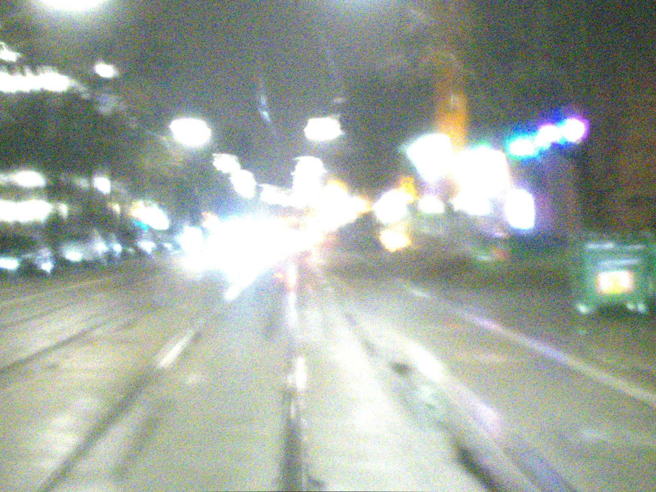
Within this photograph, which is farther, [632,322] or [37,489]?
[632,322]

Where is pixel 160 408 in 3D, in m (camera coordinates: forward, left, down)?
(12.43, 1.48, 1.43)

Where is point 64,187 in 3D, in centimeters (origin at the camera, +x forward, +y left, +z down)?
(5536, 1042, -229)

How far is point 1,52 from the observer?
39.6 metres

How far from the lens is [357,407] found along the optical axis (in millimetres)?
12228

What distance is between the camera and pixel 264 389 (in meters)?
13.8

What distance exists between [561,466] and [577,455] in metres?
0.63

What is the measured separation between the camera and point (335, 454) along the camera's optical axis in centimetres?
982

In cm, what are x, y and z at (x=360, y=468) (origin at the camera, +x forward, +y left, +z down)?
(942, -22, 148)

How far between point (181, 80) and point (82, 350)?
3935cm

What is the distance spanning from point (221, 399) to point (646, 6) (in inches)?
585

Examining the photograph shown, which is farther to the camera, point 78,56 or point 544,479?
point 78,56

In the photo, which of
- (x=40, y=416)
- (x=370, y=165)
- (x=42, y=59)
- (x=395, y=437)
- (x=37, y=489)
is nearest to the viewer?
(x=37, y=489)

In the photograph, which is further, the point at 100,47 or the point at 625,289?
the point at 100,47

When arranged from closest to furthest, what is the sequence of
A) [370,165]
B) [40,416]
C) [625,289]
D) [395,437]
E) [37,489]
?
[37,489], [395,437], [40,416], [625,289], [370,165]

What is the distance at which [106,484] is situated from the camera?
28.3 ft

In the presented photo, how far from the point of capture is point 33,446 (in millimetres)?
10309

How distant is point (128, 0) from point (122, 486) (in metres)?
35.9

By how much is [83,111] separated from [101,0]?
13.4 metres

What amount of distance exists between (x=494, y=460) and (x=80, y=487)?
2.93m

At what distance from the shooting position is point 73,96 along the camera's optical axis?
53104 millimetres

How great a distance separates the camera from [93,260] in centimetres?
6027

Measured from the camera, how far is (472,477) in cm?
904
